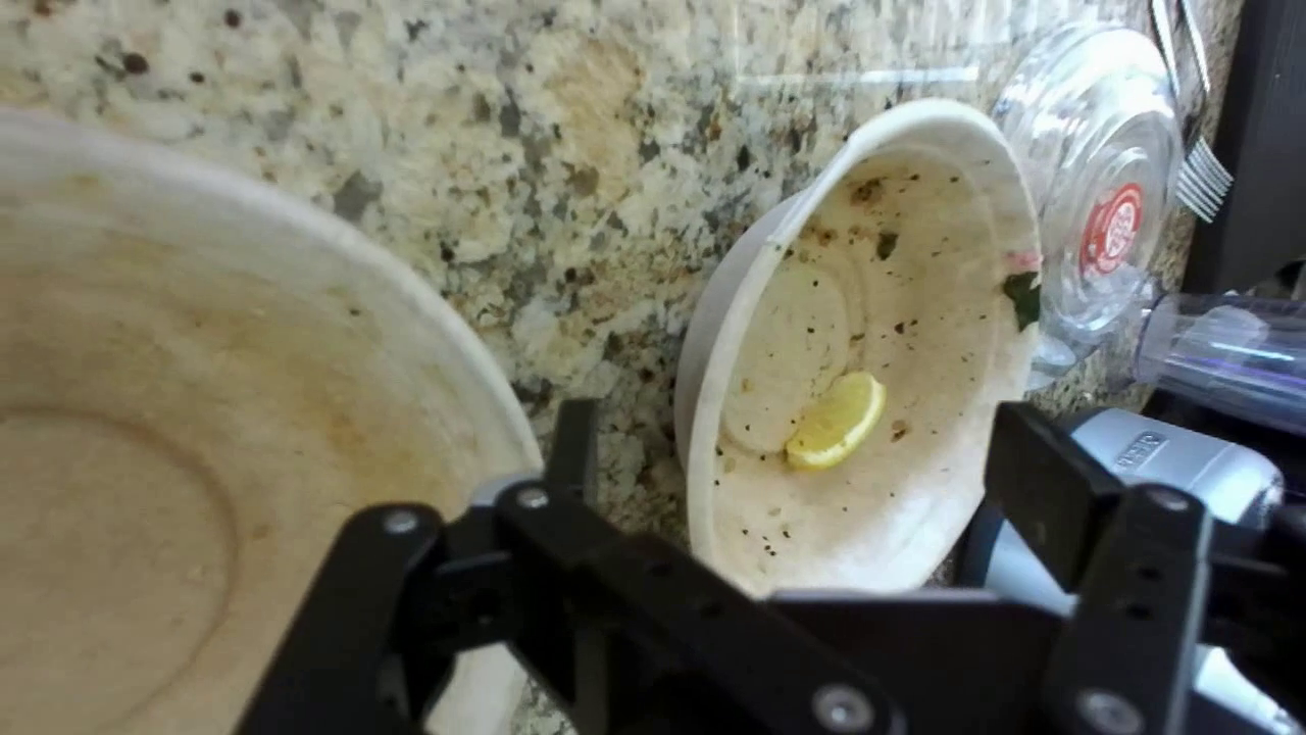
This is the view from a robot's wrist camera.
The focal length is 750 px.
the lemon wedge_width - 3cm
the lemon wedge long side - 5cm
